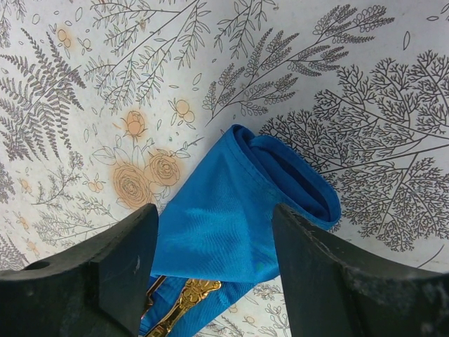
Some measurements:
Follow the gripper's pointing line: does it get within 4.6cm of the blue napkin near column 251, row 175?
Yep
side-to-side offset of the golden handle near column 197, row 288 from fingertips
1.4cm to the left
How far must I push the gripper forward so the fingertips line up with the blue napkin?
2.1cm
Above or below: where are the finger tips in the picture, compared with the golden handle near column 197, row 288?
Above
